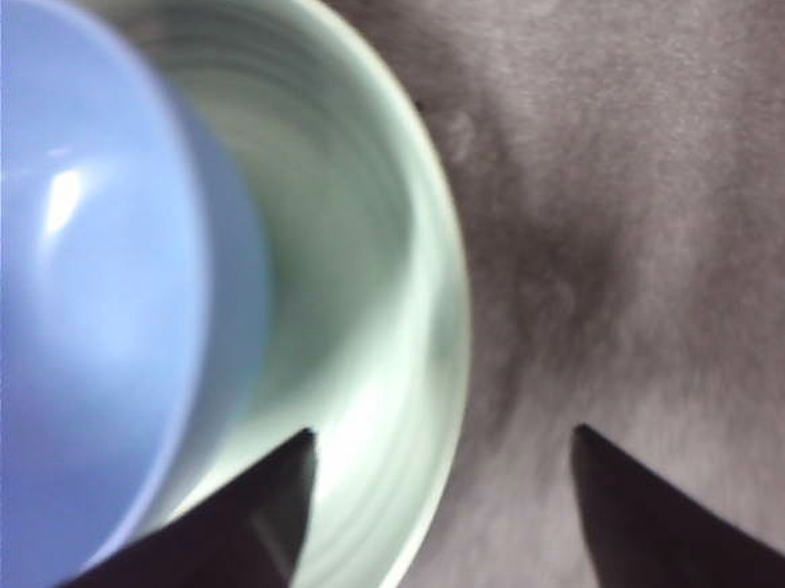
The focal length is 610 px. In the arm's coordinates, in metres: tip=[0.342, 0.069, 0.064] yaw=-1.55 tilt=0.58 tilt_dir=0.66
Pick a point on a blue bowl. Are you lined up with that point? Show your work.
Blue bowl: pixel (136, 303)
Going straight down, the gripper lands at: (500, 424)
Gap right in the image: about -0.118 m
Gap up in the image: about 0.033 m
Image right, in the arm's axes = (cos(yaw), sin(yaw)) = (cos(-1.55), sin(-1.55)) = (0.021, -1.000)
Image up, in the arm's axes = (-sin(yaw), cos(yaw)) = (1.000, 0.021)
Move = gap right * image right + gap up * image up = -0.118 * (0.021, -1.000) + 0.033 * (1.000, 0.021) = (0.031, 0.119) m
New position = tip + move = (0.342, 0.069) + (0.031, 0.119) = (0.373, 0.188) m
Distance to move = sqrt(0.031^2 + 0.119^2) = 0.123 m
Lined up (within 0.02 m)? 0.123 >= 0.02, so no
